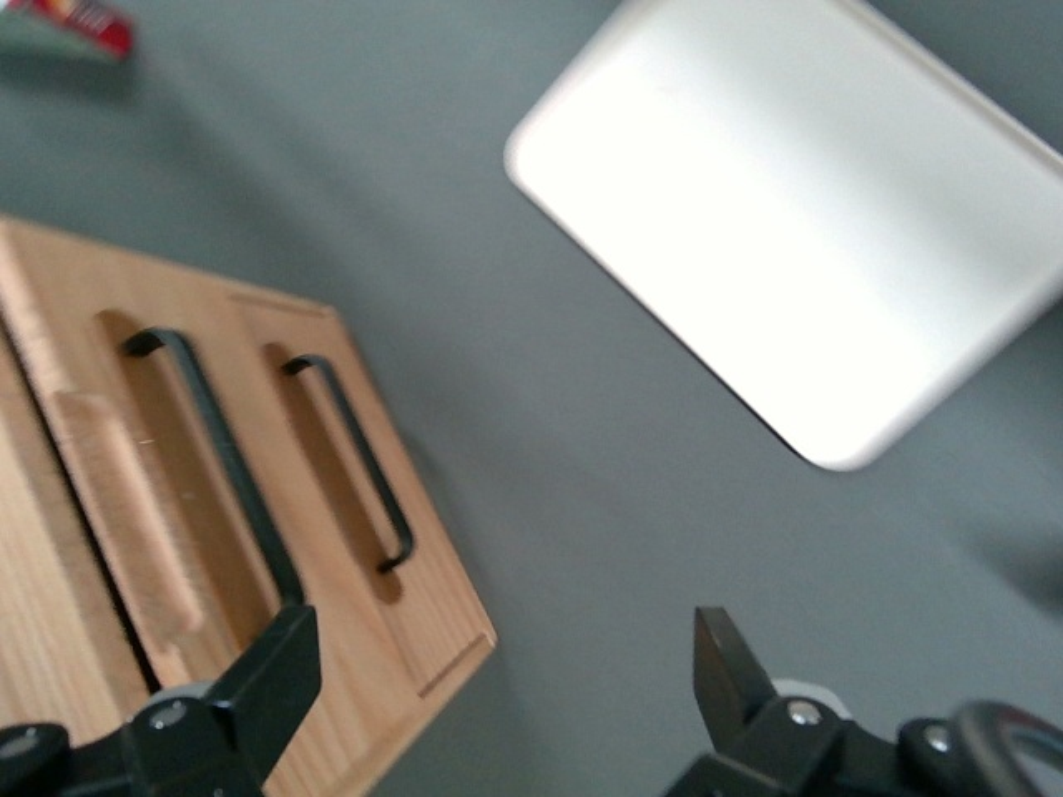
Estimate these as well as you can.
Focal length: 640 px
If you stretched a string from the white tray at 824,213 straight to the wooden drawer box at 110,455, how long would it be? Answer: 49.5 cm
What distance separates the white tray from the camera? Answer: 49.3 cm
